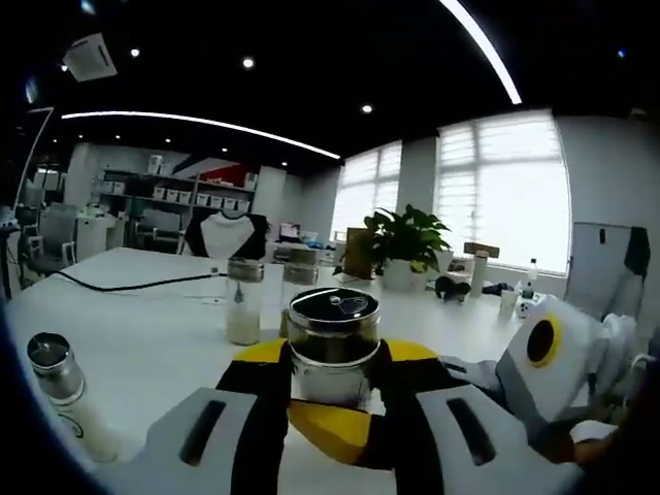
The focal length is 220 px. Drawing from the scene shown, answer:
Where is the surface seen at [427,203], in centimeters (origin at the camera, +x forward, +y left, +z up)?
(255.5, -114.8, 52.6)

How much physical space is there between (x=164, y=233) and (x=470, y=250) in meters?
4.689

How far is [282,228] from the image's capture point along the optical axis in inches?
128.78

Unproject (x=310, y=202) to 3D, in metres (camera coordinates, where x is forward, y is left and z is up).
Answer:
(5.275, 0.644, 1.050)

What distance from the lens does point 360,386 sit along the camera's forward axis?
0.092m

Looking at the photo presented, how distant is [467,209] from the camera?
6.955 ft

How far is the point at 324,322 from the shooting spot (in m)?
0.087

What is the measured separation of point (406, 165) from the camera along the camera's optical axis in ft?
9.487

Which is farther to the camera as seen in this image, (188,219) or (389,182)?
(188,219)

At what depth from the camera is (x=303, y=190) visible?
17.993 feet

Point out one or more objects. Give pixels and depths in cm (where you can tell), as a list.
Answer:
- black cable (122, 289)
- seasoning bottle (331, 344): 8.7 cm
- small steel-capped bottle (70, 407)
- mannequin bust (227, 235): 105.9 cm
- potted plant (407, 242): 85.6 cm
- white table (133, 339)

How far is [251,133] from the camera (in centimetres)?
394.3

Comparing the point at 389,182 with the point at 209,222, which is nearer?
the point at 209,222

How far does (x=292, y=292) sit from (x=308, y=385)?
0.738ft

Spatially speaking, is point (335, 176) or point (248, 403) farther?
point (335, 176)

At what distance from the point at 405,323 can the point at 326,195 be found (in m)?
4.468

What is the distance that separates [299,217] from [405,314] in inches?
200.70

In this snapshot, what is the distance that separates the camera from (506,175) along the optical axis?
1.696m
